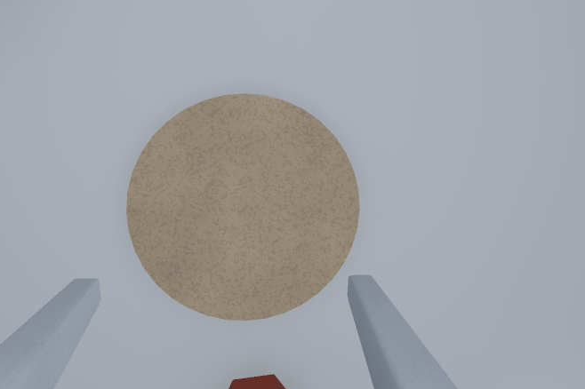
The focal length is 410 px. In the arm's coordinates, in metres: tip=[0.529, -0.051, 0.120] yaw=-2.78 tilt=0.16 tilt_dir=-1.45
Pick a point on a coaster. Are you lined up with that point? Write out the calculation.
Coaster: at (243, 207)
Where the gripper would land: (232, 223)
Error right in the picture ≈ 0.005 m
Error up in the picture ≈ 0.007 m
Picture right, in the arm's axes = (cos(yaw), sin(yaw)) = (cos(-2.78), sin(-2.78)) = (-0.935, -0.354)
Picture up, in the arm's axes = (-sin(yaw), cos(yaw)) = (0.354, -0.935)
Move = error right × picture right + error up × picture up = 0.005 × (-0.935, -0.354) + 0.007 × (0.354, -0.935) = (-0.002, -0.008) m
Goal = tip + move = (0.529, -0.051) + (-0.002, -0.008) = (0.527, -0.059) m
Distance to move = √((-0.002)² + (-0.008)²) = 0.008 m
Lined up (within 0.02 m)? 0.008 < 0.02, so yes
